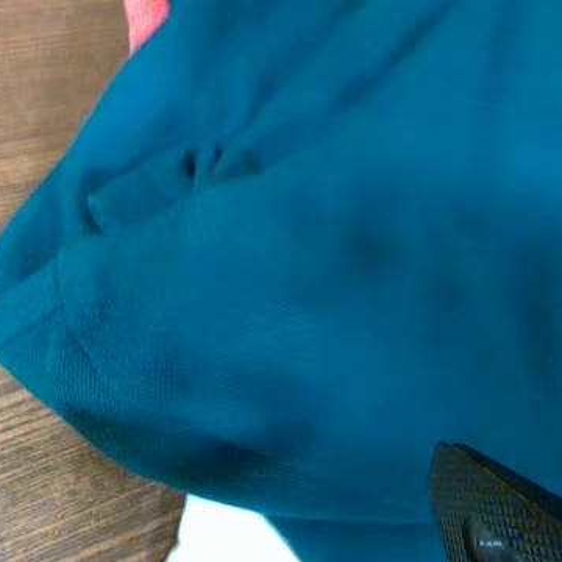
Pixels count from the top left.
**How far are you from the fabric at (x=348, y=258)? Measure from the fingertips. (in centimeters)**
About 9.2 centimeters from the fabric at (x=348, y=258).

